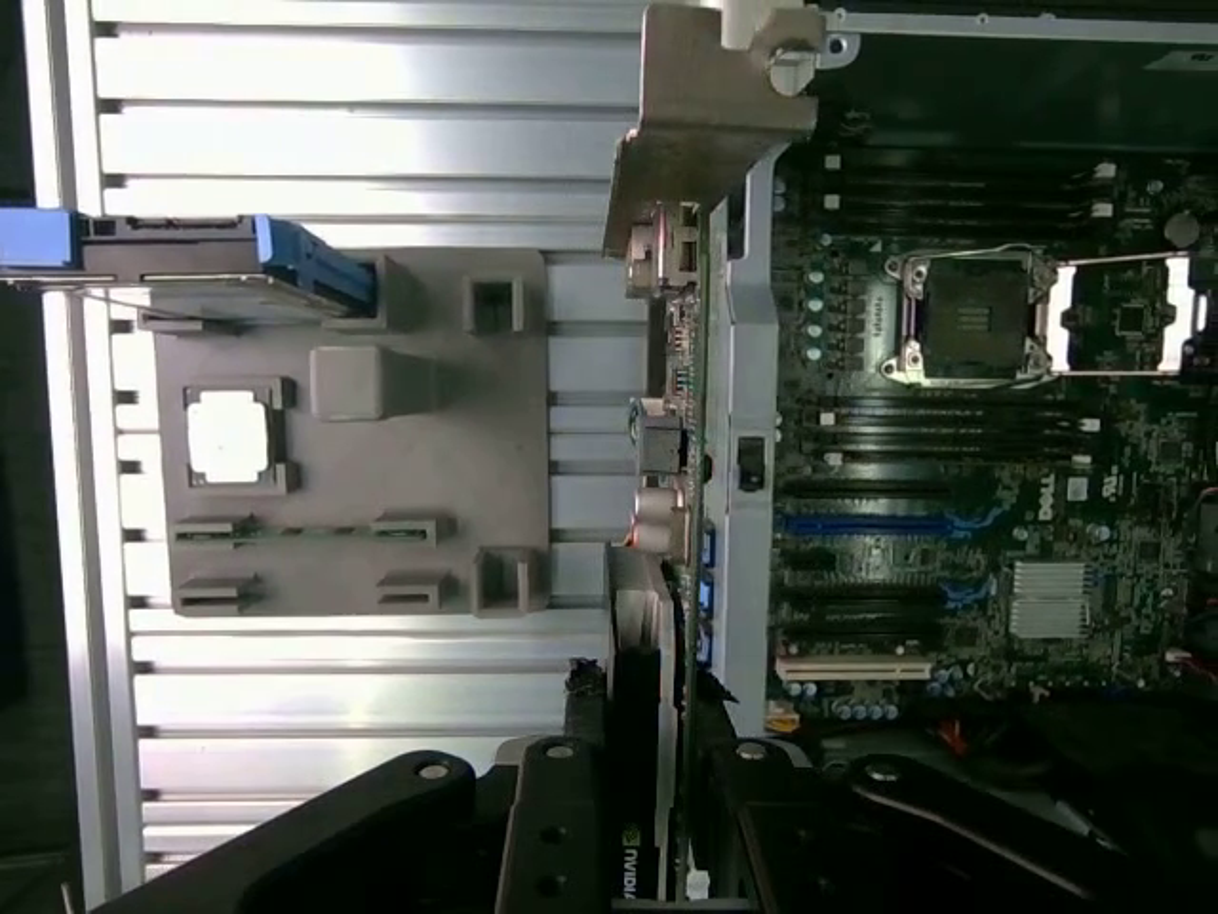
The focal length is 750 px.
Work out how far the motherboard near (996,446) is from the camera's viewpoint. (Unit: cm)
Close to 42.1 cm.
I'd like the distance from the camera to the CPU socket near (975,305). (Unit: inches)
Close to 16.2 in.
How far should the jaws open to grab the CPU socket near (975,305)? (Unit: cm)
roughly 8.2 cm
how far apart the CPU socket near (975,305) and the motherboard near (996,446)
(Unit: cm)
Just about 8.0 cm.
